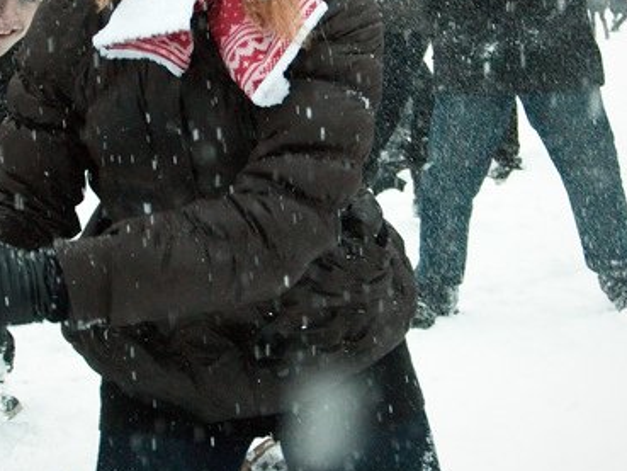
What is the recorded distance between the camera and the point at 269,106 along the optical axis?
1559 mm

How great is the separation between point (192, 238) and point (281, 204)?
6.1 inches

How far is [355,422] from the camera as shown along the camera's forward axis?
1855mm

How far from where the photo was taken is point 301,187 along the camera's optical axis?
150 cm

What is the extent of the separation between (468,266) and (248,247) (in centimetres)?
333

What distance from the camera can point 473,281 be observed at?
4.36 meters

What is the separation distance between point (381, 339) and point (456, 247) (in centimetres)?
206

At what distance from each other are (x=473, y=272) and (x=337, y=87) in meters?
3.04

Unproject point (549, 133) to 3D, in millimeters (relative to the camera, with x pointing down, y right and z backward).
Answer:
(-403, 913, -3685)

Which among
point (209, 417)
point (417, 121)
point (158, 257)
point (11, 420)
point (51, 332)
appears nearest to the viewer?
point (158, 257)

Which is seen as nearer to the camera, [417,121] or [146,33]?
[146,33]

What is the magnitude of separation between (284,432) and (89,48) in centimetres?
84

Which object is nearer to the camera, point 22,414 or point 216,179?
point 216,179

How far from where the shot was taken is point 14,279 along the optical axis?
137 cm

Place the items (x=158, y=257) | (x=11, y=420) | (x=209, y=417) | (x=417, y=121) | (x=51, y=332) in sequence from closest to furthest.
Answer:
1. (x=158, y=257)
2. (x=209, y=417)
3. (x=11, y=420)
4. (x=51, y=332)
5. (x=417, y=121)

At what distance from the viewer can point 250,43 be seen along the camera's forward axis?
151cm

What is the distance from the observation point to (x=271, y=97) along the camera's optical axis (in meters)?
1.51

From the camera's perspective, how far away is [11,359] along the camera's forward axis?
2.91m

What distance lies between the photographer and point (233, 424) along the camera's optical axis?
1837mm

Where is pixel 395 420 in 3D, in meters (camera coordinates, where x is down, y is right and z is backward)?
(0.36, 0.16, -1.88)

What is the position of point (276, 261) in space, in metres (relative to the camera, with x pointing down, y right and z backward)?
(0.04, -0.06, -1.48)

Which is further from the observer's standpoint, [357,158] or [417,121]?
[417,121]

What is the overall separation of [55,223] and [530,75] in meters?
2.28
